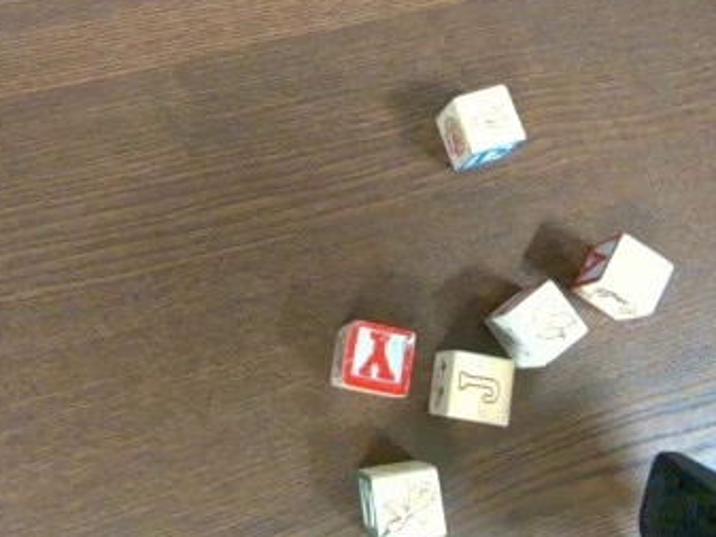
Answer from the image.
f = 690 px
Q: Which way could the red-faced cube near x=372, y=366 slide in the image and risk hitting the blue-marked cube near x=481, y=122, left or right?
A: Right
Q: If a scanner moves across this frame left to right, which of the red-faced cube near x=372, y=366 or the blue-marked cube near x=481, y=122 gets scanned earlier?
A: The red-faced cube
